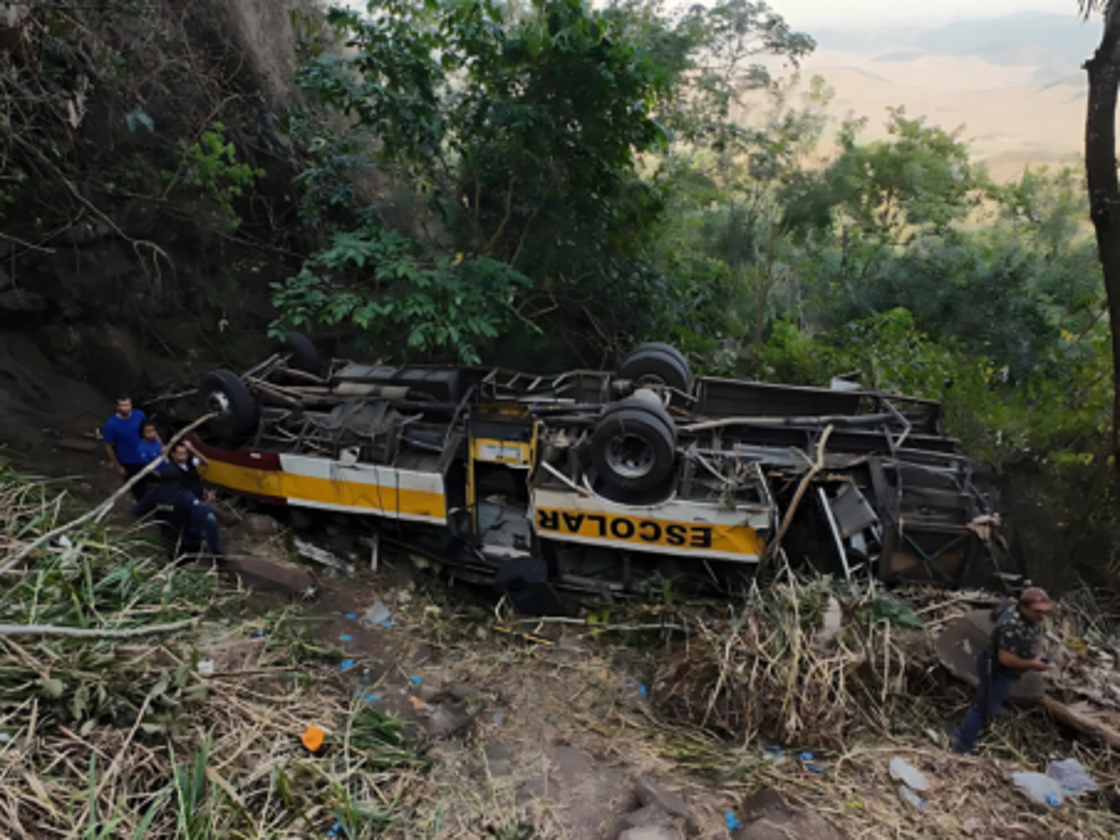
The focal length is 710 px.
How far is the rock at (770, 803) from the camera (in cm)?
337.2
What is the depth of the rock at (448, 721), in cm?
409.8
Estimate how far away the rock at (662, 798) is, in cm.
340.2
